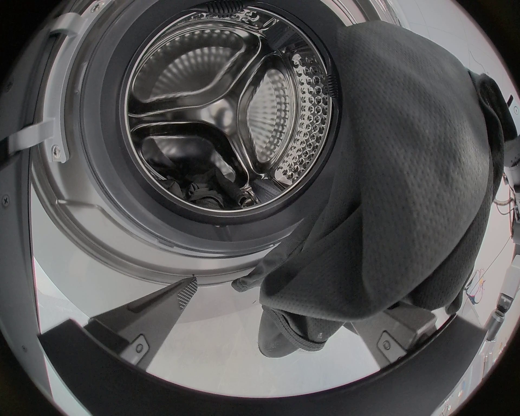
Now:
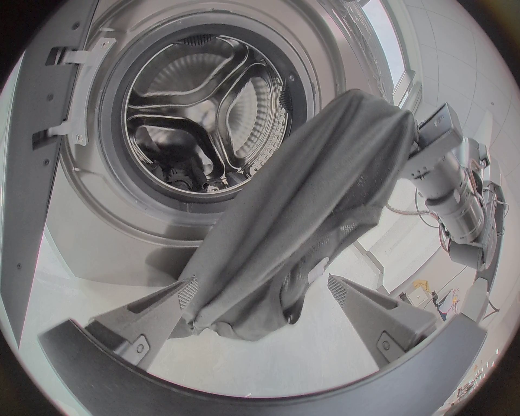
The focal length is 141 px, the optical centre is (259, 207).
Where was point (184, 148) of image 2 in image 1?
[200, 157]
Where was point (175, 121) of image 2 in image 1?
[187, 126]
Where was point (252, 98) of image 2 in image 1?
[270, 93]
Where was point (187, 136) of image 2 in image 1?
[203, 143]
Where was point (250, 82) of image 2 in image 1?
[266, 75]
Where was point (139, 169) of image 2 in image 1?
[154, 189]
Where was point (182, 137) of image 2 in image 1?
[197, 145]
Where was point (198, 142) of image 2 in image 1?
[216, 149]
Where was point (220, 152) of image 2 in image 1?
[242, 157]
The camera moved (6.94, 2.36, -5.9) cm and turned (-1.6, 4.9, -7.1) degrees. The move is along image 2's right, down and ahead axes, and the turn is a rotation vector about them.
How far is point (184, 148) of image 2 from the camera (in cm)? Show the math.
Match in image 1: (200, 157)
Lens distortion: too large to triangulate
Depth by eye ≈ 41.4 cm
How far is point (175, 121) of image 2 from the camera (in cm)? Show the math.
Match in image 1: (187, 126)
Lens distortion: too large to triangulate
Depth by eye ≈ 33.4 cm
